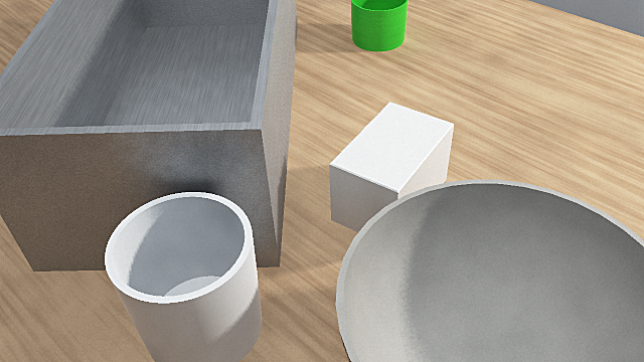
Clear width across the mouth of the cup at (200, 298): 57 mm
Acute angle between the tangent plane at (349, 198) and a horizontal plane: 90 deg
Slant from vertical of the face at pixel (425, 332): 81 deg
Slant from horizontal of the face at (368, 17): 90 deg
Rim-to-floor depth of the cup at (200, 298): 57 mm
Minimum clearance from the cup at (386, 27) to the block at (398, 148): 133 mm
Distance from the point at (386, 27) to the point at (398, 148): 179 mm
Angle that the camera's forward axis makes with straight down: 47 deg
